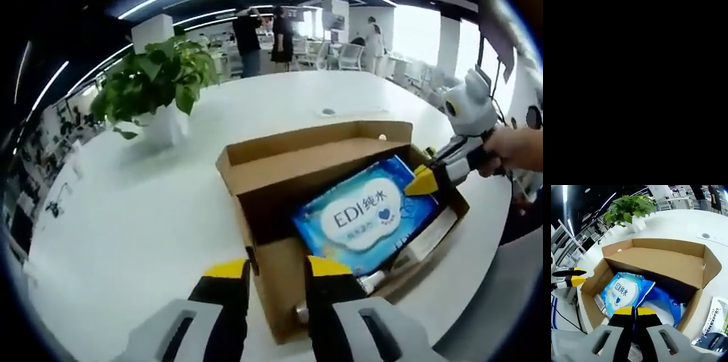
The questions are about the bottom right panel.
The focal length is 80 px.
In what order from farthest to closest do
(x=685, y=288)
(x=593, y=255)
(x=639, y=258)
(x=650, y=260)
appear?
(x=593, y=255) → (x=639, y=258) → (x=650, y=260) → (x=685, y=288)

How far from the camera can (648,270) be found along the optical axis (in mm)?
132

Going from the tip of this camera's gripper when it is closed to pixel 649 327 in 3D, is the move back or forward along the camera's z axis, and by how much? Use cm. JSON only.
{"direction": "back", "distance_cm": 7.2}

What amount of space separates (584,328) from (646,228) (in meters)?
2.075

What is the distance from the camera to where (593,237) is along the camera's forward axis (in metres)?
4.056

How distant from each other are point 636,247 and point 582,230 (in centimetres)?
652.4

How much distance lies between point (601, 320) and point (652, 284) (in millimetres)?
157

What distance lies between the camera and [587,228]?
4.241 metres

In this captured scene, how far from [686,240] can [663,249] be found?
11.8 centimetres

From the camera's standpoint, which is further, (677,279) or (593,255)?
(593,255)

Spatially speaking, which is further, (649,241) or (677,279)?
(649,241)

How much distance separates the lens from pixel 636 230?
0.506 metres

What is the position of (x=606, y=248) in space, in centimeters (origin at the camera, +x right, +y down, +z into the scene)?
(-12.2, -9.3, 26.1)

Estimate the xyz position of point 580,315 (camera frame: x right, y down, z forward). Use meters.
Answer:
(-1.466, 1.086, 1.315)

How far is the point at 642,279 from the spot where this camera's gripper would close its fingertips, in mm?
45

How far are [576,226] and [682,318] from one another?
674.9 centimetres

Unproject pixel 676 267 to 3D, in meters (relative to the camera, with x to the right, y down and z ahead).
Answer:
(0.066, -0.010, 0.129)

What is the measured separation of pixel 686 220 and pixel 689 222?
0.191 feet

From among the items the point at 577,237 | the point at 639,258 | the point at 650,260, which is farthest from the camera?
the point at 577,237

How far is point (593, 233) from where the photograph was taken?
3.992m

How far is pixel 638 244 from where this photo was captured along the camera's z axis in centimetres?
31.6

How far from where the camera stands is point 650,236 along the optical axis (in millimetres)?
387

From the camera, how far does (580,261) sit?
103.3cm

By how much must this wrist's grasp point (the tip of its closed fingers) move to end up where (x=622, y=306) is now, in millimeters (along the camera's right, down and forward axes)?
(-34, 10, 7)

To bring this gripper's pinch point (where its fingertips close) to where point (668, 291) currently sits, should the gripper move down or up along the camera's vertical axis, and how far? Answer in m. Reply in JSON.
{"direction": "up", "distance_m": 0.020}

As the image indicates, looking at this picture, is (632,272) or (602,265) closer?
(632,272)

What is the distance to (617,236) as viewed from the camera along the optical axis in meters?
0.678
